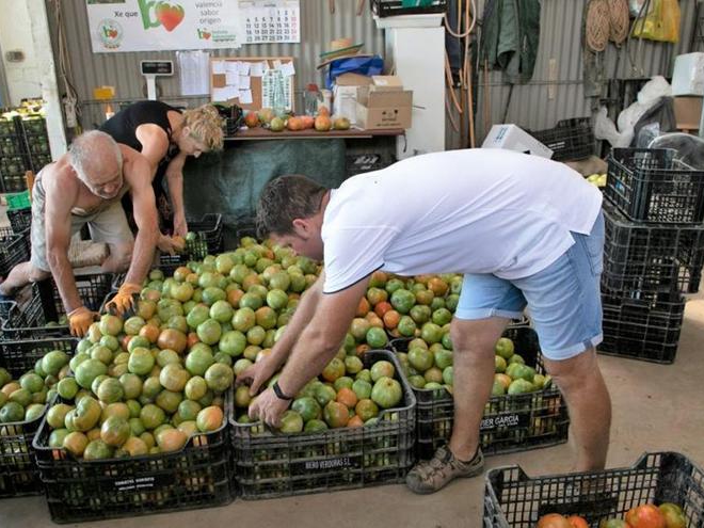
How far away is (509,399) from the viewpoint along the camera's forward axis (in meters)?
2.85

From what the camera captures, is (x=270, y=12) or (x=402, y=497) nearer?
(x=402, y=497)

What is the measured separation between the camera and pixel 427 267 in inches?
85.1

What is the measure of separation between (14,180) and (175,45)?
299 cm

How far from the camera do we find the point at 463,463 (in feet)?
9.03

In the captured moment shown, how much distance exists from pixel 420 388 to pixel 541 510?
0.88 metres

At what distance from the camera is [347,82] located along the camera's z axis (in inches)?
251

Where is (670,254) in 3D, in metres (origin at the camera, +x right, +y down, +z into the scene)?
(1.83, -0.06, 3.61)

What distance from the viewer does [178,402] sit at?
2684 millimetres

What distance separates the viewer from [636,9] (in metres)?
7.22

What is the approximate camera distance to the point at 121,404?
2.58 metres

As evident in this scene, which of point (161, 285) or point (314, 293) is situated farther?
point (161, 285)

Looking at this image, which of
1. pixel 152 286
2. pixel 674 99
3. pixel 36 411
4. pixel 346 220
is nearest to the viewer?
pixel 346 220

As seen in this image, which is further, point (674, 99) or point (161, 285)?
point (674, 99)

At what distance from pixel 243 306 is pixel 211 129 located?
198 cm

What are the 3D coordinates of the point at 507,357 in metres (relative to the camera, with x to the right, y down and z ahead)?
(0.79, 0.48, 3.16)

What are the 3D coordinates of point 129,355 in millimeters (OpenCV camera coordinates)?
(-1019, 420, 2790)

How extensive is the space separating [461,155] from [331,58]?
5.19m

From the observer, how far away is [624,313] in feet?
12.4

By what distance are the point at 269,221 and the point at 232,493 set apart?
1305 millimetres

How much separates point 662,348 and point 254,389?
8.21ft

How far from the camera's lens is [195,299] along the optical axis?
3.26 metres

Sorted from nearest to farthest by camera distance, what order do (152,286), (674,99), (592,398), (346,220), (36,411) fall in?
(346,220) < (592,398) < (36,411) < (152,286) < (674,99)
